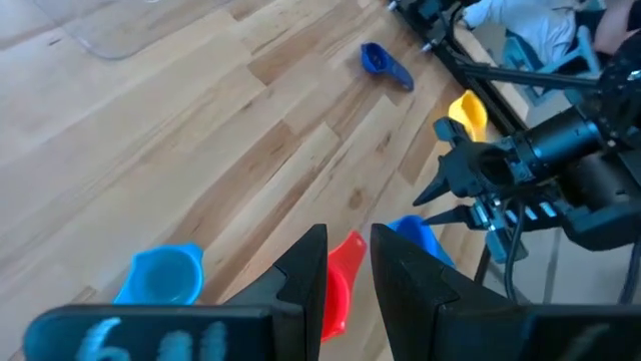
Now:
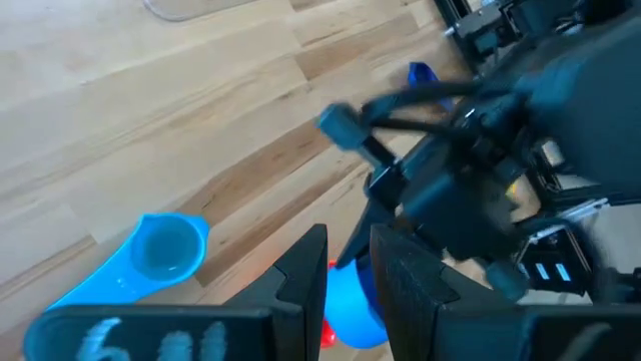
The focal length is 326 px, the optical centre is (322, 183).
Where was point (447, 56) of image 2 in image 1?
[395, 30]
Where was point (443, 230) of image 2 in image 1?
moved
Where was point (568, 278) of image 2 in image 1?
[553, 214]
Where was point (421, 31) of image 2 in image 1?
[365, 11]
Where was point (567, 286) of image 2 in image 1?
[553, 222]
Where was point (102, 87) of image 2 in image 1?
[64, 140]
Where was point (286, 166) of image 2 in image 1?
[264, 174]
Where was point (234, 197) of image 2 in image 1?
[220, 215]
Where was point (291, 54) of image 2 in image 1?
[243, 64]
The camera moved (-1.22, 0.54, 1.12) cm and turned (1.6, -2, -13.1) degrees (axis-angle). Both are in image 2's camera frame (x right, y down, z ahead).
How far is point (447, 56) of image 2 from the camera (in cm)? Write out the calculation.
Match in image 1: (395, 30)
Lens distortion: small
Corrected for the turn = (395, 30) rotated by (-1.6, 2, 13.1) degrees = (438, 61)
Disparity in x = 438 - 447 = -9 px, too small to triangulate
Estimated depth: about 61.6 cm
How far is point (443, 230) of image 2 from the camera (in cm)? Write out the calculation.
Match in image 1: it moved, so can't triangulate
Estimated depth: about 17.2 cm
